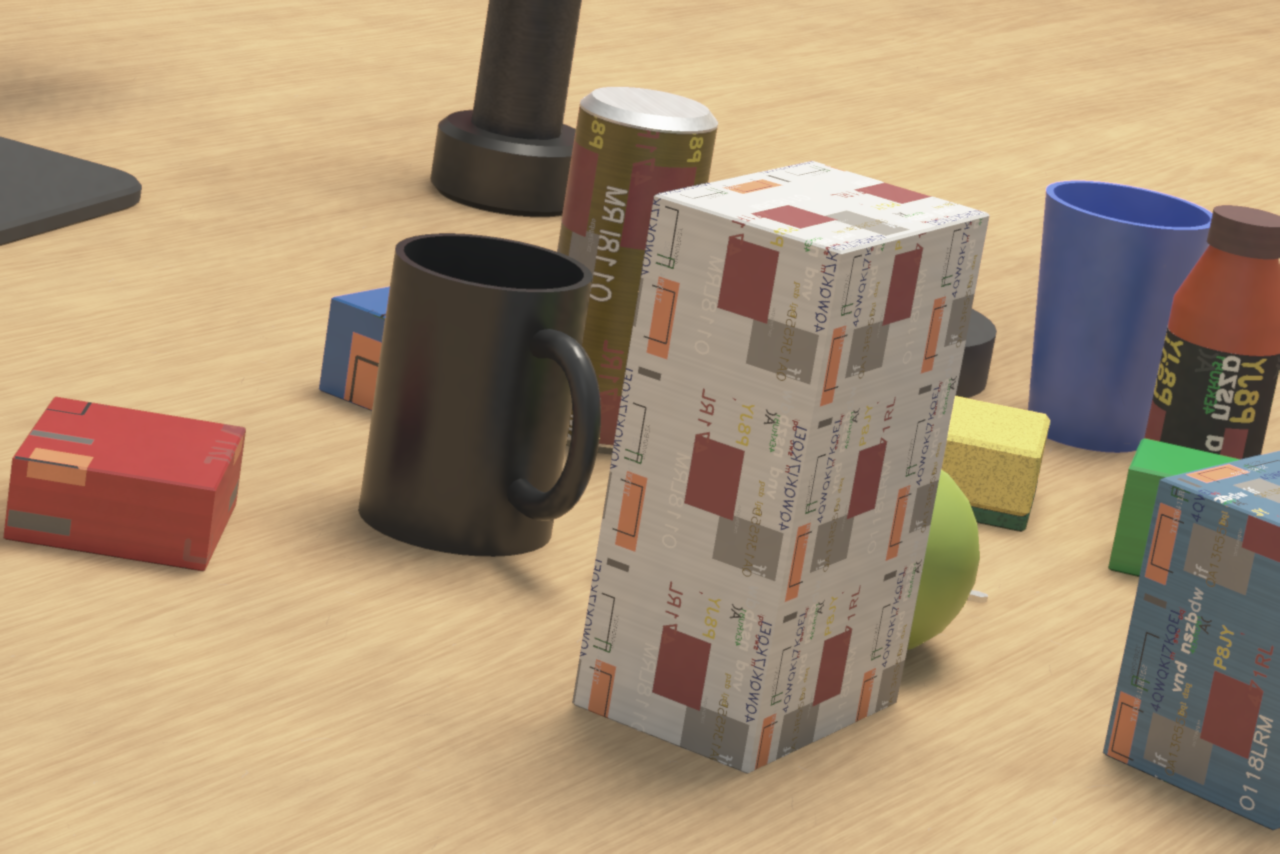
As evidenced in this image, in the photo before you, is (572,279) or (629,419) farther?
(572,279)

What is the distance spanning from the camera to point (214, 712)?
1095 mm

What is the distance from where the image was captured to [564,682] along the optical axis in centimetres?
116.3

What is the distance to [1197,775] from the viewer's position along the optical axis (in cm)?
115.3

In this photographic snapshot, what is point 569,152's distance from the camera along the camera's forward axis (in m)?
1.727

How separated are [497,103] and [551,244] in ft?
0.272

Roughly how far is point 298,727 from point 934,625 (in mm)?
234

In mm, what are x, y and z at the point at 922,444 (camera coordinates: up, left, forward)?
(-6, -89, 1149)

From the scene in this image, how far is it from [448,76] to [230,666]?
2.976 ft

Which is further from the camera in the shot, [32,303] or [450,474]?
[32,303]

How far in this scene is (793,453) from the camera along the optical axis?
1.085 metres

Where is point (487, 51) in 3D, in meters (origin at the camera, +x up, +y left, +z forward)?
(0.178, 0.072, 1.725)

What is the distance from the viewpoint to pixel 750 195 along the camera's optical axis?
1.113 meters

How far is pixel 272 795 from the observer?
1044 mm

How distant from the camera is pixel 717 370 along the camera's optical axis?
109.5 cm

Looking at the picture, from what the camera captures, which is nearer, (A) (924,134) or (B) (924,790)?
(B) (924,790)
